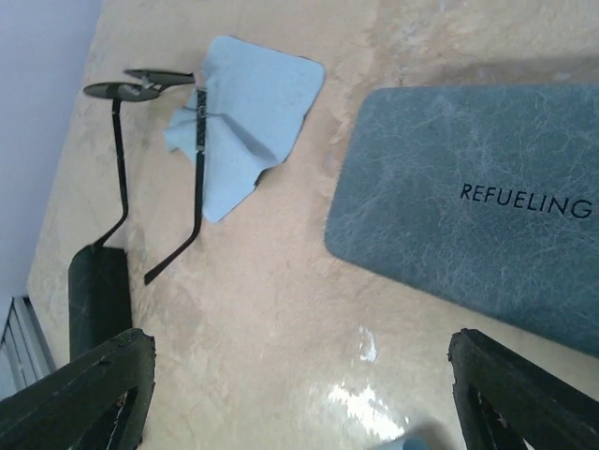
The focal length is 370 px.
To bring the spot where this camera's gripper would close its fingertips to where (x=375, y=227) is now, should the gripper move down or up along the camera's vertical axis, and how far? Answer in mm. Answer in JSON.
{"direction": "up", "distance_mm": 32}

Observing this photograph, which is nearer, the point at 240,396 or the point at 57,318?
the point at 240,396

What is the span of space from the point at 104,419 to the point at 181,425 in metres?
0.18

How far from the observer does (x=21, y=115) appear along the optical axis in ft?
1.66

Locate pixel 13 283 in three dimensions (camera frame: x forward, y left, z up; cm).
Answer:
(56.4, 44.6, -9.4)

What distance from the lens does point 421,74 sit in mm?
160

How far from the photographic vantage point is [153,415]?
0.26 m

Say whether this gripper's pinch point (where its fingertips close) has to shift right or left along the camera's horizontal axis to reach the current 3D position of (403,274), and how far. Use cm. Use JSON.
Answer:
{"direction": "right", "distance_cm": 3.2}

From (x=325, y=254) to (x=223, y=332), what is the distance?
0.292 ft

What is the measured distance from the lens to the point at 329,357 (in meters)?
0.17

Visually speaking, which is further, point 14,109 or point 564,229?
point 14,109

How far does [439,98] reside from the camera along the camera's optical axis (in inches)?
4.56

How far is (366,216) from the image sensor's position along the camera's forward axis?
128mm

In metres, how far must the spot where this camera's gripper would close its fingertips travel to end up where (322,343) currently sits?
0.08

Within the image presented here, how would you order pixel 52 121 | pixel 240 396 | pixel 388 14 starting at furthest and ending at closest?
pixel 52 121 > pixel 240 396 > pixel 388 14

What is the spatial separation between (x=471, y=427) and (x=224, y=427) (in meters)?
0.16

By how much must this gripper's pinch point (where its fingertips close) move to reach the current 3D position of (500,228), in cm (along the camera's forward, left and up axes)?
(0.3, -5.4, 3.2)

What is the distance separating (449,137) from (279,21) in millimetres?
168

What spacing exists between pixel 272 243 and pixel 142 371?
4.57 inches

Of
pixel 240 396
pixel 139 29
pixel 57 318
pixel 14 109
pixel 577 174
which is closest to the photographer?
pixel 577 174

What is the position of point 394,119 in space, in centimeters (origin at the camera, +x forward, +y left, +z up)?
(12.6, -3.3, 3.6)

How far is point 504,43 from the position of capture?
0.14 m

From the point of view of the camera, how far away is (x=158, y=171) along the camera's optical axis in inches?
12.26

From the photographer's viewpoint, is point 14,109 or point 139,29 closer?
point 139,29

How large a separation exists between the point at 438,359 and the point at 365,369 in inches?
1.30

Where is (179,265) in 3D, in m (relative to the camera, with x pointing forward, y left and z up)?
(0.268, 0.088, -0.031)

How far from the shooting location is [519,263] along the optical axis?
0.10 meters
